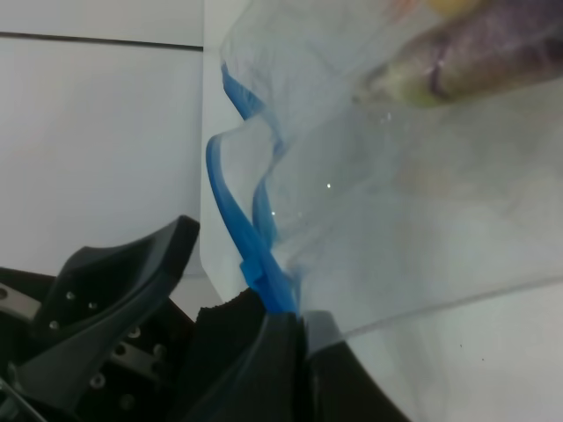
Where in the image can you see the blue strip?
[230,211]

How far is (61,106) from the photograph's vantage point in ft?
2.38

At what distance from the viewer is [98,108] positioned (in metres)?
0.74

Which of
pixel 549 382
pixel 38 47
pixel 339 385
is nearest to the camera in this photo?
pixel 339 385

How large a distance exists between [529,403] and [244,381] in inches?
7.73

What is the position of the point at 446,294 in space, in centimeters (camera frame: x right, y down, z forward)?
(8.1, 4.1, 26.9)

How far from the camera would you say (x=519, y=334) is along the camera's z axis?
0.24 meters

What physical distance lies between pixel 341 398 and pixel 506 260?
180mm

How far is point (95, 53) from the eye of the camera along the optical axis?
713 mm

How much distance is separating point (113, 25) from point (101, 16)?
0.058ft

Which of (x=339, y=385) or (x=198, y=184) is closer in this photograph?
(x=339, y=385)

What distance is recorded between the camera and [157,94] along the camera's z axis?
761 mm

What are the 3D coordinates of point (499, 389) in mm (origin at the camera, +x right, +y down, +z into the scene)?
(99, 82, 249)

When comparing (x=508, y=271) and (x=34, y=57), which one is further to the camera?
(x=34, y=57)

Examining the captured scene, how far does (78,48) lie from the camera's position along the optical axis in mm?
705

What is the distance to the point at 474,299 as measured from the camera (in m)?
0.26

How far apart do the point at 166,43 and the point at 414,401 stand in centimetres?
60.4

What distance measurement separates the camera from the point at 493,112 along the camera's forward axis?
0.24m
